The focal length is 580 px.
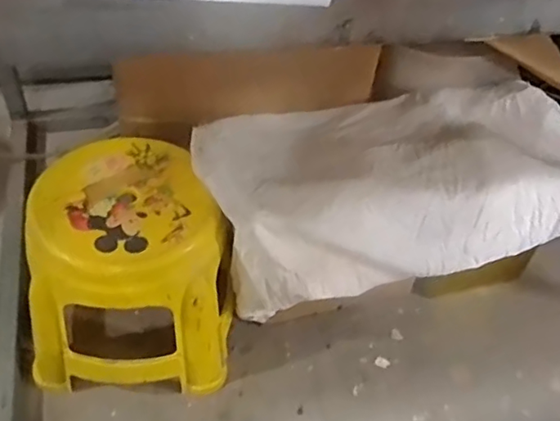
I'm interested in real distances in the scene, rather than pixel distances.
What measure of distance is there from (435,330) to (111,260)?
0.61 meters

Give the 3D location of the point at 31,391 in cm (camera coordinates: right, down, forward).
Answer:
(-39.6, 28.7, 90.8)

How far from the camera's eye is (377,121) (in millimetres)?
1031

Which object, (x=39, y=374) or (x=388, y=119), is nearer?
(x=39, y=374)

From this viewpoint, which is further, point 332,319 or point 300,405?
point 332,319

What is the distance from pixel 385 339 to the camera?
3.468ft

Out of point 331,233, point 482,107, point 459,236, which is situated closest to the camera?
point 331,233

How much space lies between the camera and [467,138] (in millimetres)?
1056

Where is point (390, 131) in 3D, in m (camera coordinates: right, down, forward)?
(0.197, -0.141, 1.034)

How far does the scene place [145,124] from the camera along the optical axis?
100.8 centimetres

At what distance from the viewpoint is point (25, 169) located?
47.86 inches

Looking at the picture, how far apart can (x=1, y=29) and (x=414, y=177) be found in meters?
0.76

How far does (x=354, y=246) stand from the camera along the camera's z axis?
87.8cm

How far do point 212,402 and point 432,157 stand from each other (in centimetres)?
53.9

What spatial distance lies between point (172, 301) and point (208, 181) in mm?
180

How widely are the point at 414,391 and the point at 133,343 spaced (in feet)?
1.65

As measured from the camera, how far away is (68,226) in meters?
0.78

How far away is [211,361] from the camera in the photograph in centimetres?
92.6

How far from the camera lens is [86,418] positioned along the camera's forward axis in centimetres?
90.7

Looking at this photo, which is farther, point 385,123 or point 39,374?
point 385,123

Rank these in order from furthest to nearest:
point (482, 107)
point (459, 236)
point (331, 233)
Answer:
point (482, 107) > point (459, 236) > point (331, 233)

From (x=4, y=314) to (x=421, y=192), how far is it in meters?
0.72

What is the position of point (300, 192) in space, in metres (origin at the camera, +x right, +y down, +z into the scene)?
(0.030, -0.026, 0.851)
